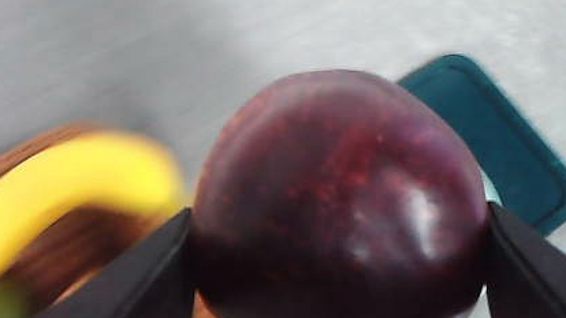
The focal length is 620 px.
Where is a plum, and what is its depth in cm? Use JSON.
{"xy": [339, 227], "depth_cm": 9.8}
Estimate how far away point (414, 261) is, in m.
0.10
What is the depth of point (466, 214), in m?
0.10
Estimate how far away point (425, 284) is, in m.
0.10
